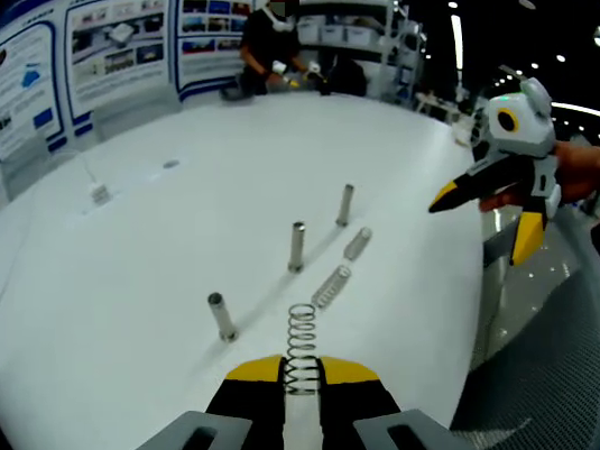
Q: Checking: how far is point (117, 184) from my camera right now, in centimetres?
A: about 38.9 centimetres
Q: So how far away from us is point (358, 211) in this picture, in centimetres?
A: about 35.0 centimetres
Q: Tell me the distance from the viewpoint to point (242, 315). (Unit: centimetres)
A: about 20.5 centimetres
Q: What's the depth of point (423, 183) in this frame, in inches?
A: about 18.2 inches
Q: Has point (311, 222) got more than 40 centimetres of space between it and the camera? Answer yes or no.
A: no
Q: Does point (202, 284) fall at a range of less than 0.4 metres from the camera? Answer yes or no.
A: yes
